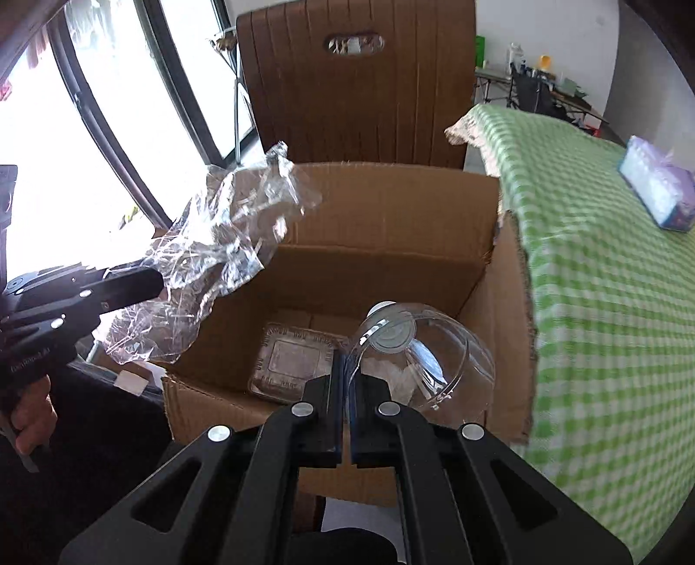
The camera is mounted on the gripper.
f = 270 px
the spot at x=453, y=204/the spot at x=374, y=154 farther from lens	The spot at x=374, y=154.
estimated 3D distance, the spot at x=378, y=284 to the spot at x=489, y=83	192.1 cm.
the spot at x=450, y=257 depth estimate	22.8 cm.
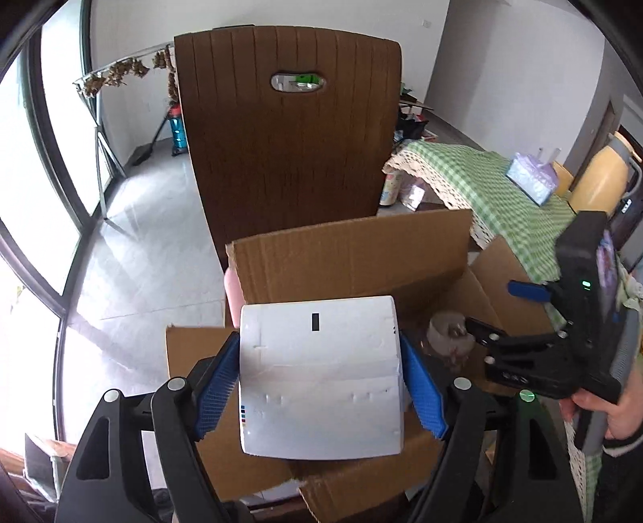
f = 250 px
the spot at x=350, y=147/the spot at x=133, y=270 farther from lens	The spot at x=133, y=270.
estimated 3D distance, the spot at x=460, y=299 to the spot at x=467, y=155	26.0 cm.
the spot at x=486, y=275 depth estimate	27.8 cm.
